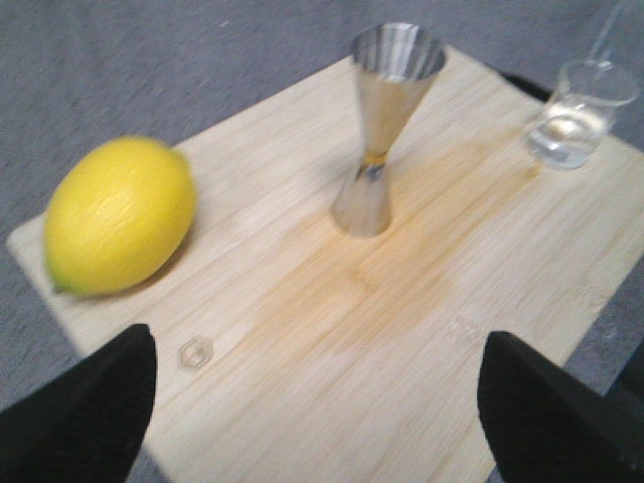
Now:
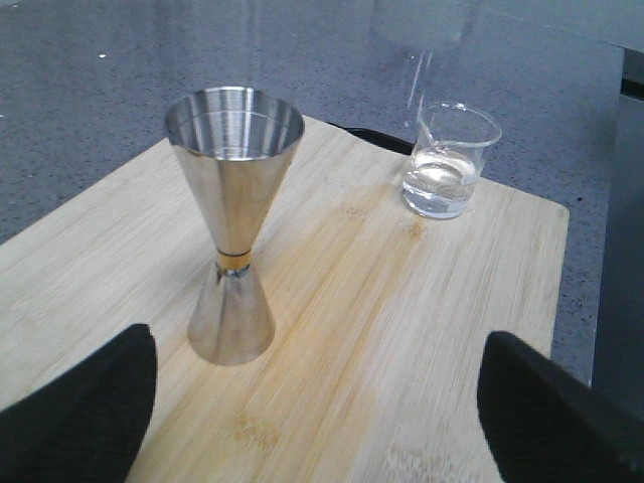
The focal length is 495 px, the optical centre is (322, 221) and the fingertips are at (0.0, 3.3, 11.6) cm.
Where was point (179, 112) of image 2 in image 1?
[363, 39]
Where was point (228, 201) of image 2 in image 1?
[381, 112]
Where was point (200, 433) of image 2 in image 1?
[328, 271]
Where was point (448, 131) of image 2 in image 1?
[585, 86]
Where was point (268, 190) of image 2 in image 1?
[409, 107]
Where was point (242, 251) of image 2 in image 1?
[382, 151]
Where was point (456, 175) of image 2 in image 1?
[583, 130]
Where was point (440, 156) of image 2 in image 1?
[573, 110]
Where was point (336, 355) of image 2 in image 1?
[433, 249]
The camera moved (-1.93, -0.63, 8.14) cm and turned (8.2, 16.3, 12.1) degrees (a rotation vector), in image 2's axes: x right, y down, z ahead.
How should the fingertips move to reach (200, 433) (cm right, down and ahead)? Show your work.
In image 1: (328, 271)
Lens distortion: small
Corrected for the turn = (328, 271) rotated by (-8.2, -16.3, -12.1) degrees = (202, 360)
Parallax in y = 360 - 433 = -73 px
Pixels from centre = 360 - 221 = 139 px
Depth = (focal length · move down - pixels from centre · move ahead) / parallax = (495 · (-0.63) - 139 · 8.14) / (-73) = (-311.85 - 1131.46) / (-73) = -1443.31 / (-73) = 19.8 cm
Right of the camera = (x - centre x) · depth / focal length = (200 - 322) · 19.8 / 495 = -4.9 cm
Down from the camera = (y - centre y) · depth / focal length = (433 - 221) · 19.8 / 495 = 8.5 cm
Offset = (right, down, depth) - fingertips = (-4.9, 8.5, 19.8) - (0.0, 3.3, 11.6) = (-4.9, 5.2, 8.2) cm
Would closing now pinch that exact spot? no
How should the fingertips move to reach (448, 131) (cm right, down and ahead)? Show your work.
In image 1: (585, 86)
Lens distortion: small
Corrected for the turn = (585, 86) rotated by (-8.2, -16.3, -12.1) degrees = (398, 137)
Parallax in x = 398 - 448 = -50 px
Pixels from centre = 398 - 322 = 76 px
Depth = (focal length · move right - pixels from centre · move ahead) / parallax = (495 · (-1.93) - 76 · 8.14) / (-50) = (-955.35 - 618.64) / (-50) = -1573.99 / (-50) = 31.5 cm
Right of the camera = (x - centre x) · depth / focal length = (448 - 322) · 31.5 / 495 = 8.0 cm
Down from the camera = (y - centre y) · depth / focal length = (131 - 221) · 31.5 / 495 = -5.7 cm
Offset = (right, down, depth) - fingertips = (8.0, -5.7, 31.5) - (0.0, 3.3, 11.6) = (8.0, -9.0, 19.9) cm
Would closing now pinch that exact spot? no
